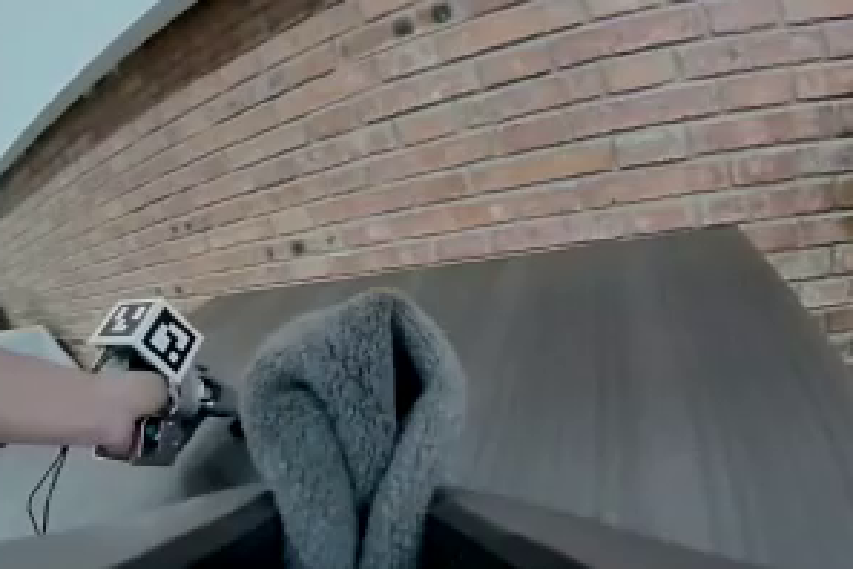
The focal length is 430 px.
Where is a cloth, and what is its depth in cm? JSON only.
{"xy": [354, 398], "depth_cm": 9.8}
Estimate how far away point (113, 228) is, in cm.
133.5
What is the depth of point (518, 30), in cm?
63.1
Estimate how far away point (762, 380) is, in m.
0.314
